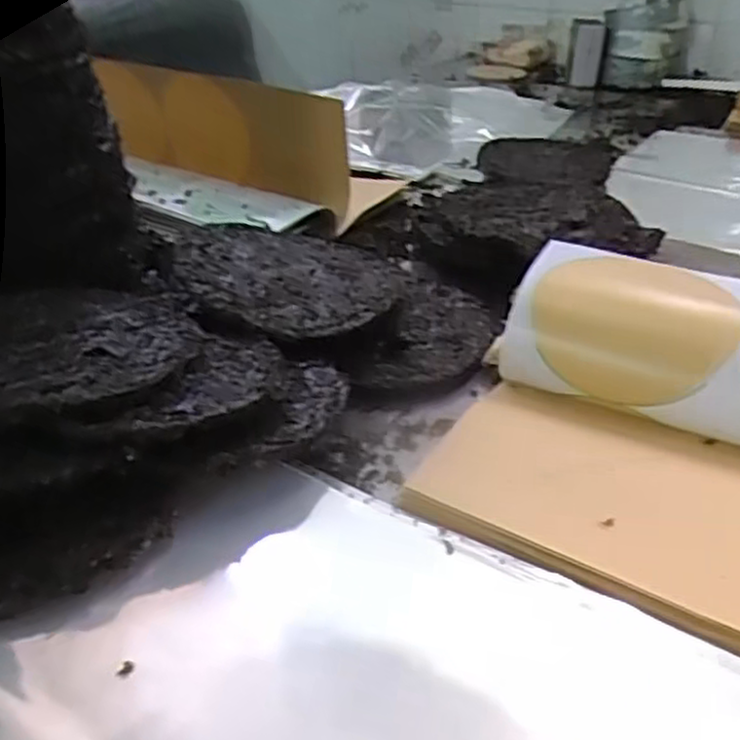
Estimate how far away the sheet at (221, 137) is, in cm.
99.0
